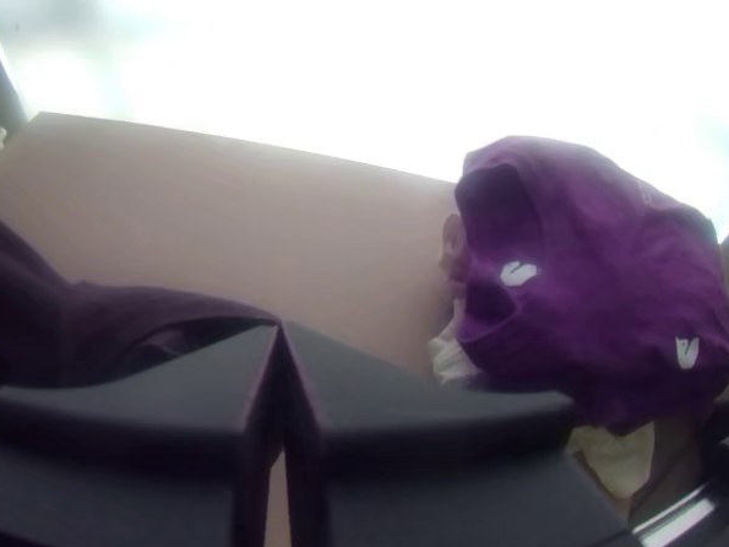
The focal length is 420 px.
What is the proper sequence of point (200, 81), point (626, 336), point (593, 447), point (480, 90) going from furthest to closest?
point (200, 81)
point (480, 90)
point (593, 447)
point (626, 336)

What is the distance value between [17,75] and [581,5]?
1417 mm

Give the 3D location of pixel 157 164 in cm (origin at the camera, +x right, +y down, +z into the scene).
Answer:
(-33.1, -17.2, 60.3)

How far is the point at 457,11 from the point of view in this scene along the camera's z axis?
19.46 inches

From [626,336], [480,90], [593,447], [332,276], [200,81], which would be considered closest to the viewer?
[626,336]

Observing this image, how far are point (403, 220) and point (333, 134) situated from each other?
0.930 feet

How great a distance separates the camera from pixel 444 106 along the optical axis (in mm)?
628

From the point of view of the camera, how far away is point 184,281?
1.601 ft

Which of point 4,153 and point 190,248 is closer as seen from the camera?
point 190,248

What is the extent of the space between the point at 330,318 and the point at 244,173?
0.271 meters

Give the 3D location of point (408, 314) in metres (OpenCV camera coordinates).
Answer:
(0.051, 0.047, 0.478)

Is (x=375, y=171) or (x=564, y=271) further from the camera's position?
(x=375, y=171)

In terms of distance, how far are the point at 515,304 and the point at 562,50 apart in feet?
1.345

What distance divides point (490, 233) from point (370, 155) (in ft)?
1.413

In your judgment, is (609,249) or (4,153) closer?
(609,249)

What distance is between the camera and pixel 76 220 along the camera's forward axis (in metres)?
0.534

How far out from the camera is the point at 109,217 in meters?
0.538

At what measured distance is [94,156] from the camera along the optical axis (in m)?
0.614

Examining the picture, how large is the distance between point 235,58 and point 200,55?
3.12 inches

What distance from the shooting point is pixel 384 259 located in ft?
1.695

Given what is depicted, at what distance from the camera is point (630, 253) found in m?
0.321

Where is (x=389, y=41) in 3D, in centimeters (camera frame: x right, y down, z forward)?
(4.9, -34.2, 56.2)

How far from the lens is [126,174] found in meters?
0.588
